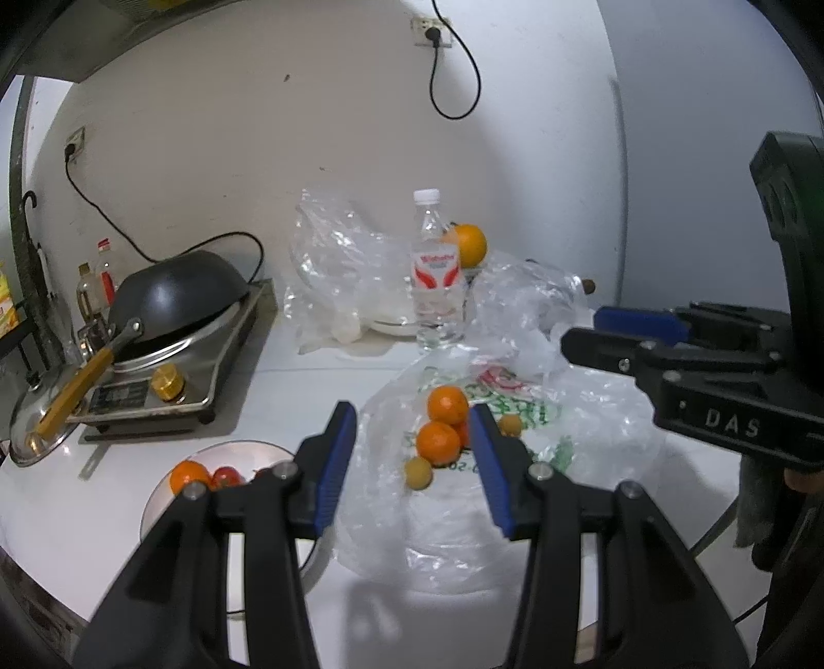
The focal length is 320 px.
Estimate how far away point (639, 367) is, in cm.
10.2
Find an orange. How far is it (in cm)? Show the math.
Position in the image: (439, 442)
Endpoints: (416, 443), (460, 443)
Size in pixels = 460 - 416 = 44 px
Actual size ≈ 3.8 cm
Distance from the camera = focal length × actual size / size in pixels = 320 × 3.8 / 44 = 27.6 cm
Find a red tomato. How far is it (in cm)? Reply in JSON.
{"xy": [224, 477], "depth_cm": 22.5}
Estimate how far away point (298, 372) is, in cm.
43.7
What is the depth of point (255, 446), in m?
0.261
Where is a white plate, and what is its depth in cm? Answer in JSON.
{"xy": [247, 456], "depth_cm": 25.8}
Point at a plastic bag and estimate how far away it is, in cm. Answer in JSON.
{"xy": [350, 282], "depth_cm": 39.0}
